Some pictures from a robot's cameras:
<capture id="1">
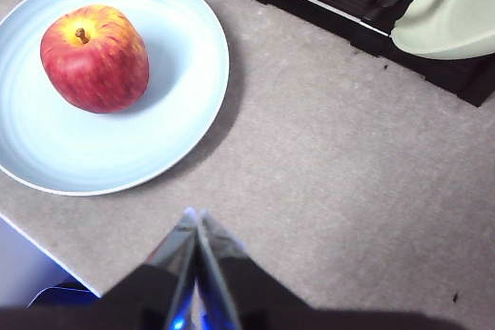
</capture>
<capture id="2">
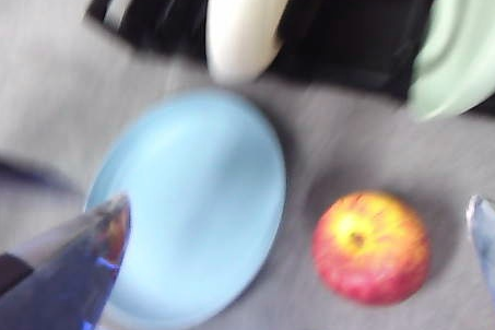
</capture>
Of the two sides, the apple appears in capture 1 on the left.
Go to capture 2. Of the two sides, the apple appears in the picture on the right.
